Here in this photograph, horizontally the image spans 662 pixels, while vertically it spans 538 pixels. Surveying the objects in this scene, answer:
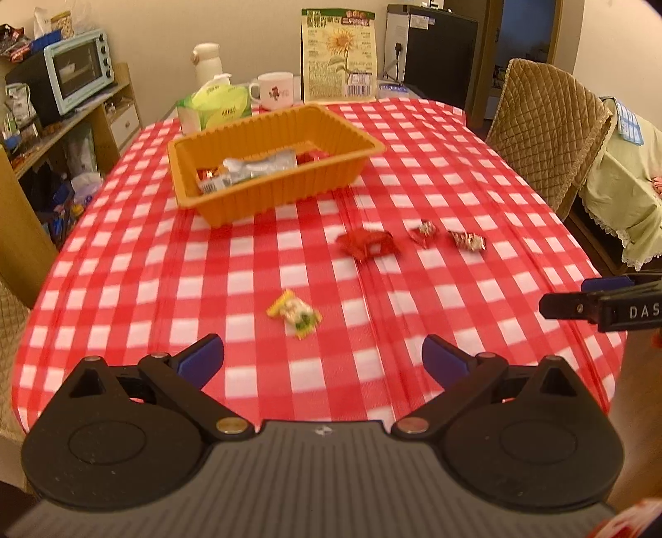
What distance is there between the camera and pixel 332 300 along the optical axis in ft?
0.991

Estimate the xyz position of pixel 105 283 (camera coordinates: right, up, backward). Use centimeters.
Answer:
(-26.8, -2.7, -31.4)

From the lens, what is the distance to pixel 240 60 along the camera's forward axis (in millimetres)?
1150

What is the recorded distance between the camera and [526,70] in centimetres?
71.7

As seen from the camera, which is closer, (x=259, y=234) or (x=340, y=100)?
(x=259, y=234)

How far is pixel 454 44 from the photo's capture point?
900 millimetres

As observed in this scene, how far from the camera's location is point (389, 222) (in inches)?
15.04

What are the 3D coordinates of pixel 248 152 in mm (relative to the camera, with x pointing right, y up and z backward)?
(-127, 187, -496)

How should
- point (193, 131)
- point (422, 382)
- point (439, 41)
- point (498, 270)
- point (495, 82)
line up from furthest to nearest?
point (495, 82), point (439, 41), point (193, 131), point (498, 270), point (422, 382)

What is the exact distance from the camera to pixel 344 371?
0.251 m

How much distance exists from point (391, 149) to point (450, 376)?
501 millimetres

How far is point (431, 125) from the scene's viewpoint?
2.034 feet

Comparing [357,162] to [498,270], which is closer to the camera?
[498,270]

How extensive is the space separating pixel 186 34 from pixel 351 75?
3.065 feet

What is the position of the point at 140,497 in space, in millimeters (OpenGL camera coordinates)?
(-31, -40, -34)

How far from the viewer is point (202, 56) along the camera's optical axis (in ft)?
1.865

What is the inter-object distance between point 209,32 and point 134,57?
38.9 cm

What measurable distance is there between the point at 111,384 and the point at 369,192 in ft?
1.323

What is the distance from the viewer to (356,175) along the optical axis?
16.74 inches

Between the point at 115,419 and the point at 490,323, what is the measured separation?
0.317 metres

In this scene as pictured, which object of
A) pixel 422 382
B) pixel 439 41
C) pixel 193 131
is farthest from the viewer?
pixel 439 41

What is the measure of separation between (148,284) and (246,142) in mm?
296

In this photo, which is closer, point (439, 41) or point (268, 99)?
point (268, 99)
